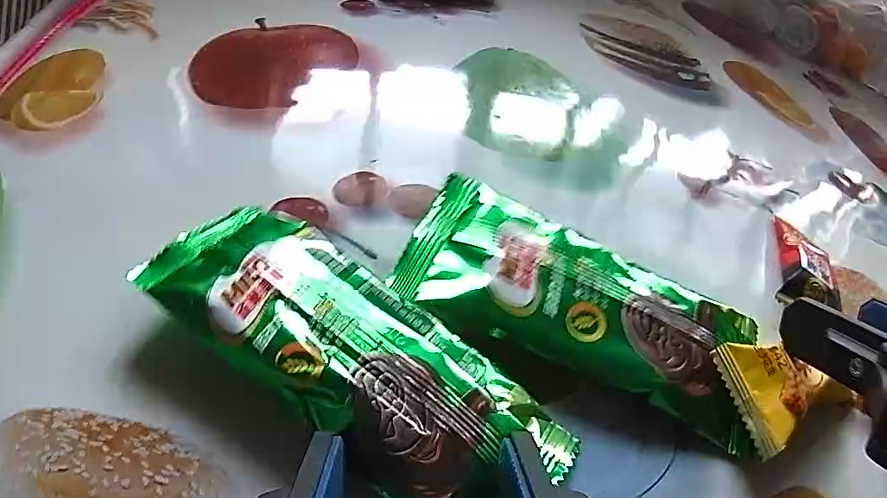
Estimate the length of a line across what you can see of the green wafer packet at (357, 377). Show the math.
True span ≈ 4.3 cm
Edge pixels: (314, 426), (421, 308)
Apparent span = √((421 − 314)² + (426 − 308)²) = 159 px
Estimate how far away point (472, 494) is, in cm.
11.7
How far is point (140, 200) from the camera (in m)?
0.17
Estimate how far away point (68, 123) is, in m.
0.19
